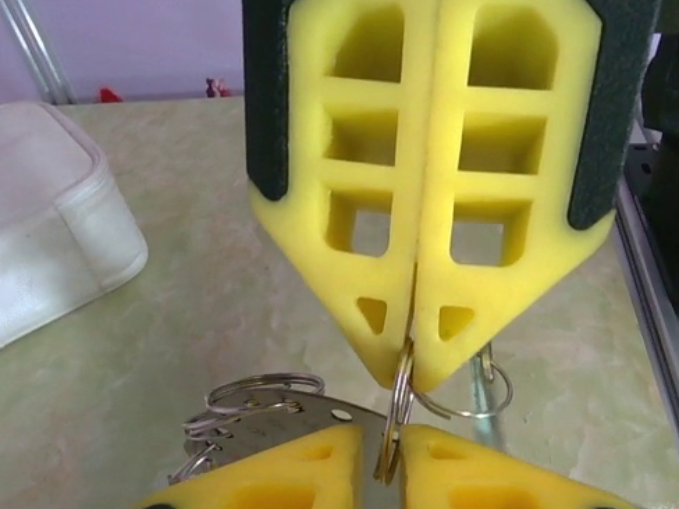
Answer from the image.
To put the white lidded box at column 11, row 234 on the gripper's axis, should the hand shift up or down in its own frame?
Down

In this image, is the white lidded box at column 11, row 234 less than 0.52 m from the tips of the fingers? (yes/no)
Yes

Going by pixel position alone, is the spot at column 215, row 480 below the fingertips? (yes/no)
Yes

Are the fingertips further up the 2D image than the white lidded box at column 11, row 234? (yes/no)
No

